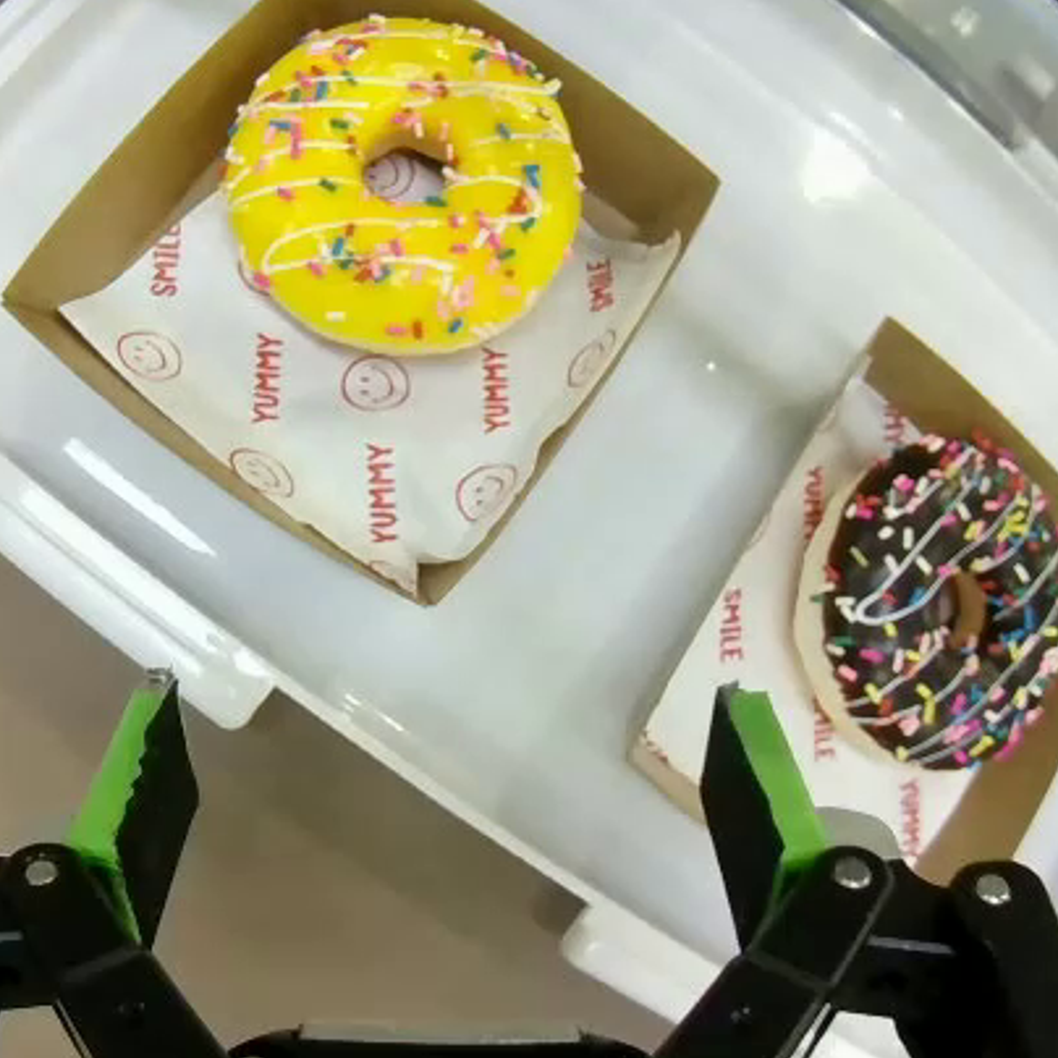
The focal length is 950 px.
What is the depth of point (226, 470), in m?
0.227
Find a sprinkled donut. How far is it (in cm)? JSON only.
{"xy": [933, 601], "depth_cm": 22.0}
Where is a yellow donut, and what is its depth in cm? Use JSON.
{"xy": [428, 278], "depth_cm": 22.2}
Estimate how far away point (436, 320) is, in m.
0.226
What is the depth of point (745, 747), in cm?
11.8
